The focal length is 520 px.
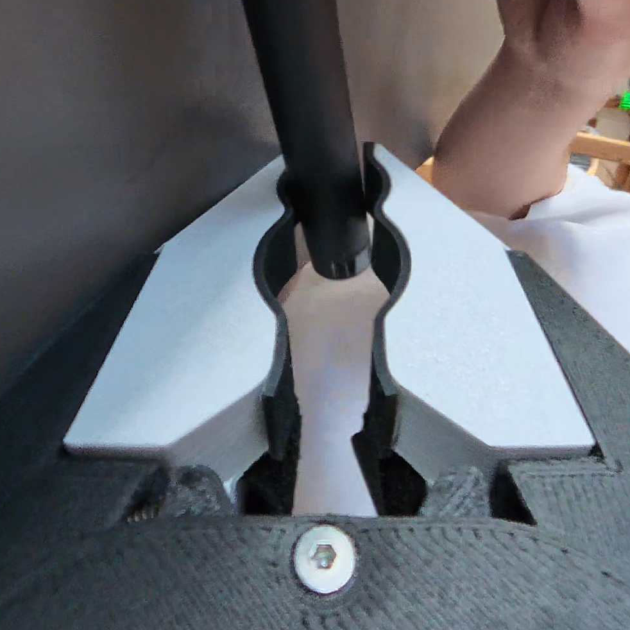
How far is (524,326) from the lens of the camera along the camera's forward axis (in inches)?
3.18

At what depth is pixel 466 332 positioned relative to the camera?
0.080 metres

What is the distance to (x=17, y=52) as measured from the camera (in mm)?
62

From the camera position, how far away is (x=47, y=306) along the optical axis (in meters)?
0.086

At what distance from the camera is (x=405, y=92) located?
0.817 ft

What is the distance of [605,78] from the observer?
0.599ft

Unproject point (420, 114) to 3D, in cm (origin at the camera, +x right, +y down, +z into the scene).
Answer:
(6.5, -12.7, 29.6)

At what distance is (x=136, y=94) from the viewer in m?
0.083

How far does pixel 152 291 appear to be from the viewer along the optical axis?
0.089 metres

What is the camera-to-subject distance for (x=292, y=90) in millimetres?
89
